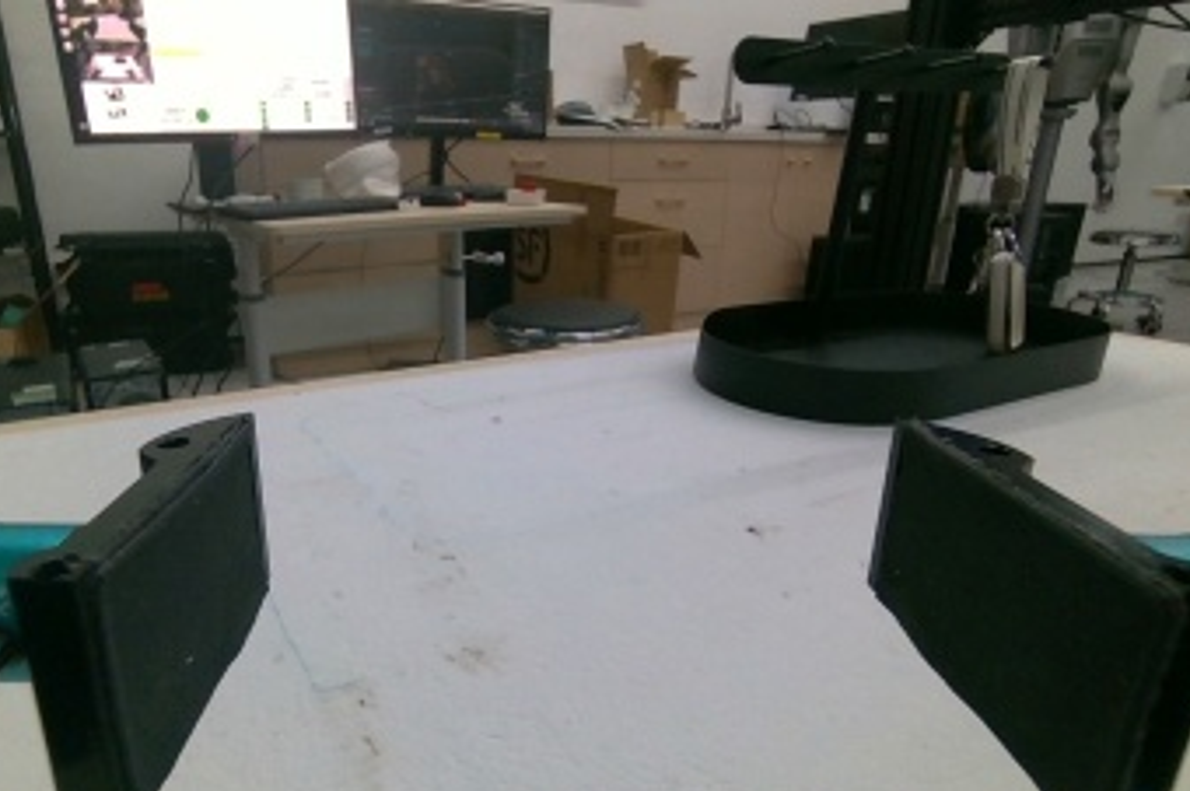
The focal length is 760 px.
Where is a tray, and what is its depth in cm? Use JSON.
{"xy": [796, 376], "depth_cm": 43.5}
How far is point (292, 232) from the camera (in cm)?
140.3
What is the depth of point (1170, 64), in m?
3.125
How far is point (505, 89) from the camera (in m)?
1.704
